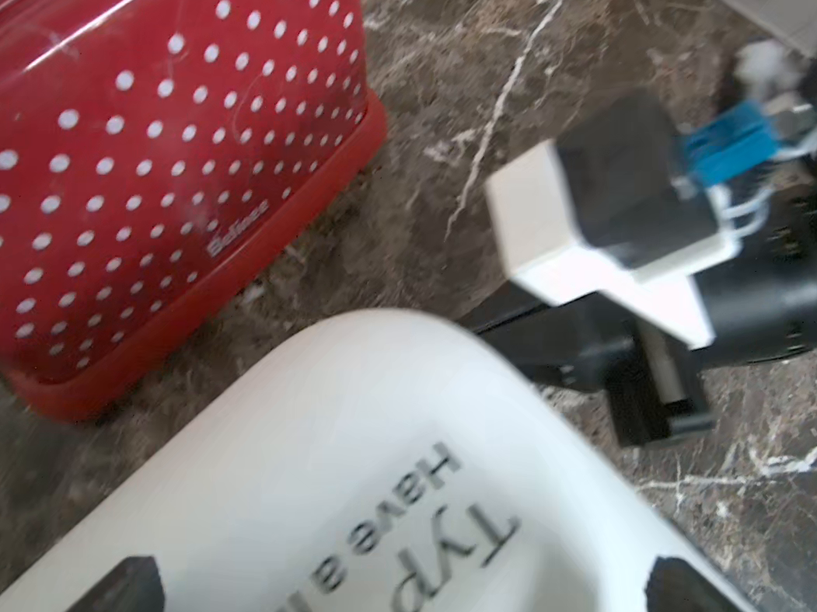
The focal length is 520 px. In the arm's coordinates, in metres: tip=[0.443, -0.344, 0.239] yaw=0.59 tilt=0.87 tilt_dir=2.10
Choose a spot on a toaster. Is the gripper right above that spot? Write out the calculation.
Toaster: pixel (14, 70)
Going straight down, the gripper lands at: (402, 578)
Offset right in the image ~ -0.125 m
Offset up in the image ~ 0.137 m
Image right, in the arm's axes = (cos(yaw), sin(yaw)) = (cos(0.59), sin(0.59)) = (0.831, 0.556)
Image up, in the arm's axes = (-sin(yaw), cos(yaw)) = (-0.556, 0.831)
Move = offset right * image right + offset up * image up = -0.125 * (0.831, 0.556) + 0.137 * (-0.556, 0.831) = (-0.180, 0.044) m
New position = tip + move = (0.443, -0.344) + (-0.180, 0.044) = (0.263, -0.300) m
Distance to move = sqrt((-0.180)**2 + 0.044**2) = 0.185 m
Lined up (within 0.02 m)? 0.185 >= 0.02, so no
